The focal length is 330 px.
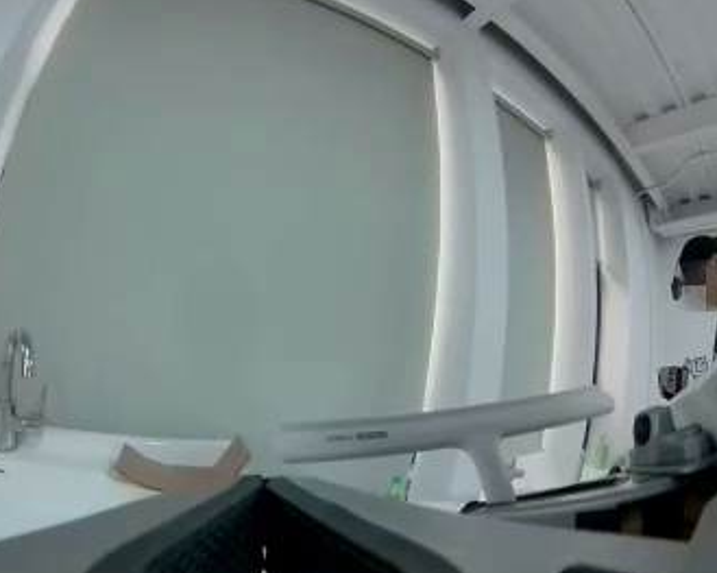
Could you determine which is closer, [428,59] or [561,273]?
[428,59]

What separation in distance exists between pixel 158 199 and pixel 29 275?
16.67 inches

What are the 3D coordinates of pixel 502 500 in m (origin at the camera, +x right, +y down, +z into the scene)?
(0.085, 0.112, 0.160)

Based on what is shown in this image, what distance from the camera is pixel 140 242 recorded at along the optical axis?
77.3 cm

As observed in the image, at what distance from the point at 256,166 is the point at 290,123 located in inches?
8.99

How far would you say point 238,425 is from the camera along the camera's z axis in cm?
86.7

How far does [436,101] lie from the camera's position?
5.058 ft

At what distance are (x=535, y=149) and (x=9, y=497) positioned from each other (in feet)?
8.833

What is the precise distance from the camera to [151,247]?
2.590 ft

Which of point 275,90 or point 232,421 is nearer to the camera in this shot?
point 232,421

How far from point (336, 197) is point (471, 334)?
0.688m

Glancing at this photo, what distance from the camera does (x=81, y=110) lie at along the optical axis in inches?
27.75

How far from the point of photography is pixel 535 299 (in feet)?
5.818

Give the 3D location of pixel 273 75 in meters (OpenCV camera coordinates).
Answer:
(-0.266, -0.776, 1.077)

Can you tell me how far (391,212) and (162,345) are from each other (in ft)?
3.061

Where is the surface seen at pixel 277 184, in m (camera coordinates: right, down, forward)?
(-0.248, -0.337, 1.029)

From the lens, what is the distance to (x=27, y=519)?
9.99 inches

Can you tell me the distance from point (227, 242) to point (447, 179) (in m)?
0.987

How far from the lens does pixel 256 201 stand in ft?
3.218

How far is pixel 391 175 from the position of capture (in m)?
1.302

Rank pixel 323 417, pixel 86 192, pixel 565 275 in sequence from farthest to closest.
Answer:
pixel 565 275 → pixel 323 417 → pixel 86 192

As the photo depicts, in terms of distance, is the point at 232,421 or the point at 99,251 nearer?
the point at 99,251

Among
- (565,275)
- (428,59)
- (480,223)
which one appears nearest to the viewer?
(480,223)
